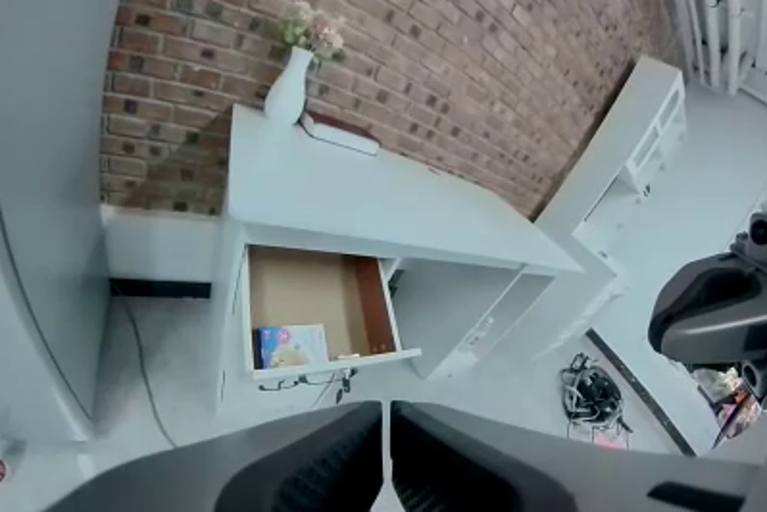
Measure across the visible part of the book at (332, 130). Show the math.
Actual span ≈ 25.2 cm
Edges: (300, 120), (379, 146)
Span in pixels = √((379 − 300)² + (146 − 120)²) = 83 px
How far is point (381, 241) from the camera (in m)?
0.52
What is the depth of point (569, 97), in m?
1.35
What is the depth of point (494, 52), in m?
1.00
